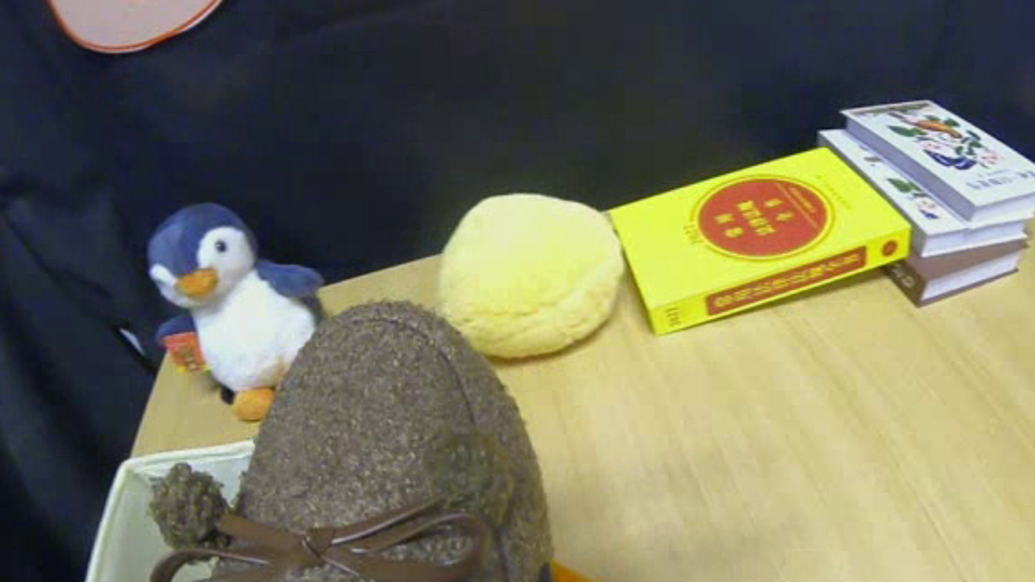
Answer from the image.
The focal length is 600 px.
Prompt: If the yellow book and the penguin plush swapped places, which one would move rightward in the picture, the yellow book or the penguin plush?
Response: the penguin plush

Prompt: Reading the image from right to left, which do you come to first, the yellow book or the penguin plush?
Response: the yellow book

